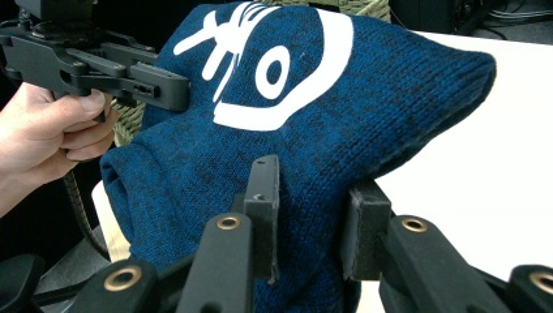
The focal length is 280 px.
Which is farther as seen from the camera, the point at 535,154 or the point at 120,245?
the point at 120,245

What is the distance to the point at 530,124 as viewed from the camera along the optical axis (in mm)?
296

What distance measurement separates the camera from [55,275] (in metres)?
1.121

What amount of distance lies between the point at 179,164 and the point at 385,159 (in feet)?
0.392

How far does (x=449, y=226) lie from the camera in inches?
10.44

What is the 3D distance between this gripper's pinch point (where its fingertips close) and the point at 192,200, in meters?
0.061

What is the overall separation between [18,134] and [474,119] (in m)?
0.439

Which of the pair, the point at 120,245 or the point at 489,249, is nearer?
the point at 489,249

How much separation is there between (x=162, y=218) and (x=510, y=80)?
0.412 meters

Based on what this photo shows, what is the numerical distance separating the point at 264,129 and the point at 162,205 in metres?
0.083

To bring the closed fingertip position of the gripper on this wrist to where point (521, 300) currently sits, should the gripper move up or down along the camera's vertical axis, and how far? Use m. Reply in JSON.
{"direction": "down", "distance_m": 0.019}

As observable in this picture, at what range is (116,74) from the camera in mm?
186

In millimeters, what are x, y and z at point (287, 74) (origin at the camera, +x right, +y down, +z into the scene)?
(5, -35, 120)

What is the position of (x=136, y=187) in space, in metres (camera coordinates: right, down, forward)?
(-0.085, 0.018, 0.173)

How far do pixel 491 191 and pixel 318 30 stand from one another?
0.856 ft

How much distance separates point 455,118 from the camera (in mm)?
80

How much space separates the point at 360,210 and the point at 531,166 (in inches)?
11.65

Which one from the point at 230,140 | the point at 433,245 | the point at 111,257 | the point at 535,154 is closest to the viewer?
the point at 433,245

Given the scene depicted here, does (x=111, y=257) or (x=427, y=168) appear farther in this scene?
(x=111, y=257)

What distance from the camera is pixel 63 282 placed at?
110.2cm

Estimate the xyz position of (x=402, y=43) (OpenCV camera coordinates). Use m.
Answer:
(0.038, -0.034, 0.085)

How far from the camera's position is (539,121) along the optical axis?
294mm

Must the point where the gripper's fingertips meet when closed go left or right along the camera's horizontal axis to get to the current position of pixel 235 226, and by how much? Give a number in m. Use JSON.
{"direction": "left", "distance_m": 0.019}

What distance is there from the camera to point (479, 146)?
0.990ft

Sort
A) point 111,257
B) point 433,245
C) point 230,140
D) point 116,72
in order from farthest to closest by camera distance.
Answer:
1. point 111,257
2. point 116,72
3. point 230,140
4. point 433,245

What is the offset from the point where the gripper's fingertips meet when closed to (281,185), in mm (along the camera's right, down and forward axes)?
(-7, 1, -17)

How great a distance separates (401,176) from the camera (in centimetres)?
31.5
